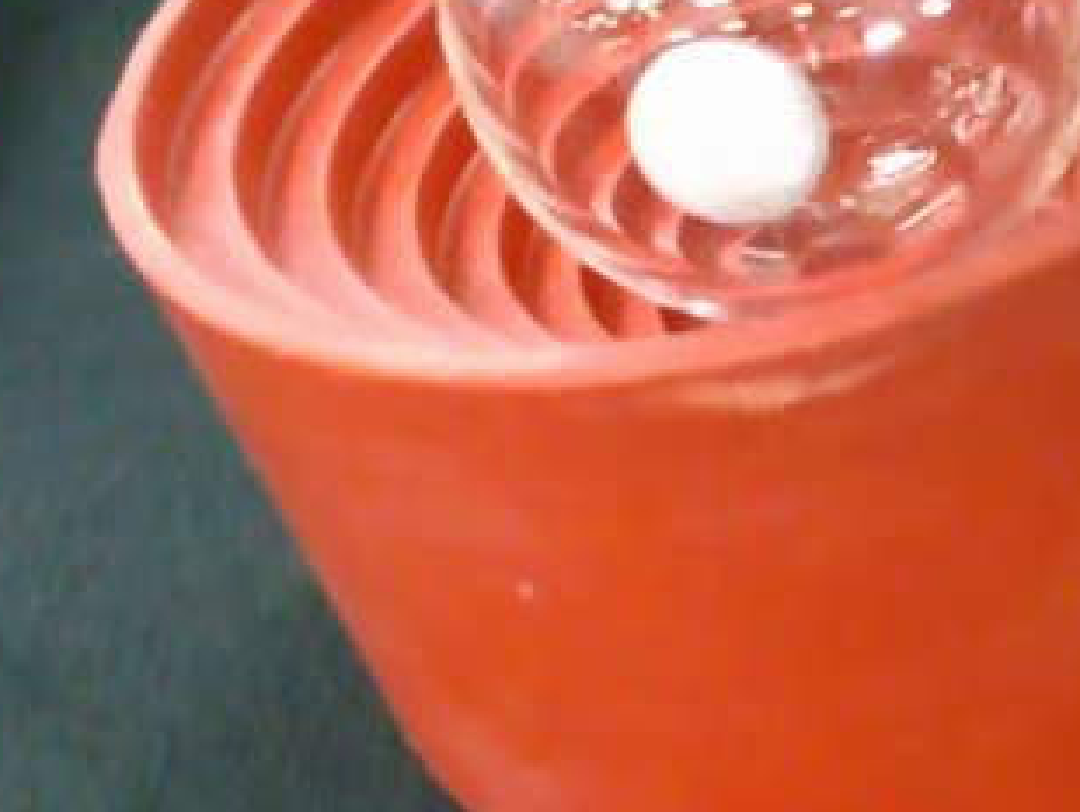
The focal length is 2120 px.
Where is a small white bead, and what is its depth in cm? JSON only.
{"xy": [719, 130], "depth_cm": 13.8}
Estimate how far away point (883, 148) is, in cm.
14.0
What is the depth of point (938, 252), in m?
0.141
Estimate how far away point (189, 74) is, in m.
0.160
